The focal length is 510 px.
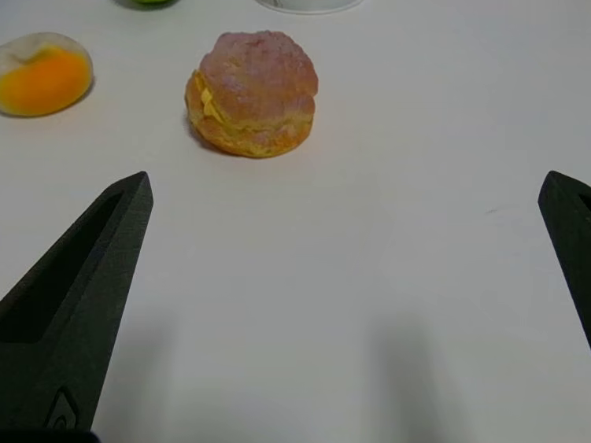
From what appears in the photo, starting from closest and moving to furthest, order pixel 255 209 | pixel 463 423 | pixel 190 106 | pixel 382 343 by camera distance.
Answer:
1. pixel 463 423
2. pixel 382 343
3. pixel 255 209
4. pixel 190 106

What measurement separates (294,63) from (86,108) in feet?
0.50

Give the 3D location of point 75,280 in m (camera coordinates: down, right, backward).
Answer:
(0.010, -0.037, -0.086)

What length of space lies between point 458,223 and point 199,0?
34.3 centimetres

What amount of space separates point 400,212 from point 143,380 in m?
0.15

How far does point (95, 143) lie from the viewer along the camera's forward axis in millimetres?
314

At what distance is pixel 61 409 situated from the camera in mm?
75

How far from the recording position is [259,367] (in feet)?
0.67

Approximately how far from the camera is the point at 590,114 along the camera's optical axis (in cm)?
32.4

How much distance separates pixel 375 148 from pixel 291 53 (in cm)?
7.4

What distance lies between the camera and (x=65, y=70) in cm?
33.0

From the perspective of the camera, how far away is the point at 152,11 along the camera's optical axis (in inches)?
17.92

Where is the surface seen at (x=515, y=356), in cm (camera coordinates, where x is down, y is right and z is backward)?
(5.4, 8.9, -20.5)

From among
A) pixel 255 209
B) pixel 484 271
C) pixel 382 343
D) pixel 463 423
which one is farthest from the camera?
pixel 255 209

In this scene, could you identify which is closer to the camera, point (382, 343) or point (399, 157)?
point (382, 343)

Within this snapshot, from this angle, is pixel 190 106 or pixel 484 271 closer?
pixel 484 271

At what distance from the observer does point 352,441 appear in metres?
0.18

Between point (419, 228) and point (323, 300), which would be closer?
point (323, 300)

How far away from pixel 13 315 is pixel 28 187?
0.770 feet

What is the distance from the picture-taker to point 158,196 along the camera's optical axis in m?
0.28

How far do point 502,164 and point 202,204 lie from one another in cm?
17.0

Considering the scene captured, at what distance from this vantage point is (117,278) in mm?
100

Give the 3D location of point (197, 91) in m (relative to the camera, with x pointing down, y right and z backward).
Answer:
(-0.074, -0.056, -0.288)
